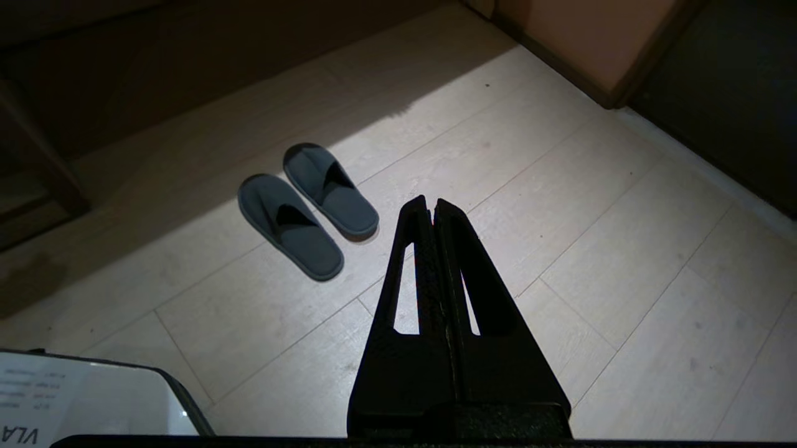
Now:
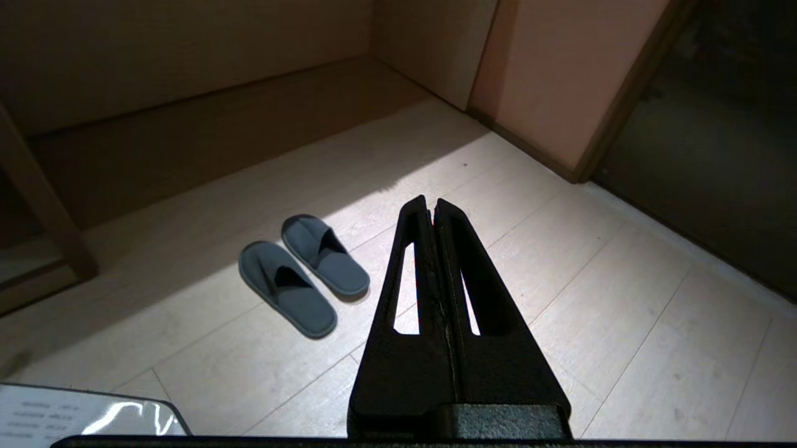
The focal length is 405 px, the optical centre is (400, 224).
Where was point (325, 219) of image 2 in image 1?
[330, 148]
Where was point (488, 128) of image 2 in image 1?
[516, 41]
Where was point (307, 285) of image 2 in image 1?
[312, 223]
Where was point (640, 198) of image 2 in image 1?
[682, 128]
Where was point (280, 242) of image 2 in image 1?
[282, 175]
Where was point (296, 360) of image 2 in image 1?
[302, 303]
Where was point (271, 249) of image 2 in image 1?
[272, 184]
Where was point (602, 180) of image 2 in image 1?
[642, 106]
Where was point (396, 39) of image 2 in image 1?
out of view
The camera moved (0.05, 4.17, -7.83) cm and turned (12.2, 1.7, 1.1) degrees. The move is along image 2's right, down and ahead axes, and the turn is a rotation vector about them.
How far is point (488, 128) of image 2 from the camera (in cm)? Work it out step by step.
In image 1: (516, 41)
Lens distortion: small
Corrected for the turn = (516, 41) rotated by (-12.2, -1.7, -1.1) degrees = (493, 136)
Shift in y = 136 - 128 = 8 px, too small to triangulate
Depth by eye ≈ 142.3 cm
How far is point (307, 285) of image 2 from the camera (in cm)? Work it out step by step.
In image 1: (312, 223)
Lens distortion: small
Corrected for the turn = (312, 223) rotated by (-12.2, -1.7, -1.1) degrees = (298, 313)
Shift in y = 313 - 285 = 28 px
Pixels from centre = 313 - 224 = 89 px
Depth = (focal length * move down - pixels from centre * move ahead) / shift = (405 * 4.17 - 89 * (-7.83)) / 28 = (1688.85 - (-696.87)) / 28 = 2385.72 / 28 = 85.2 cm
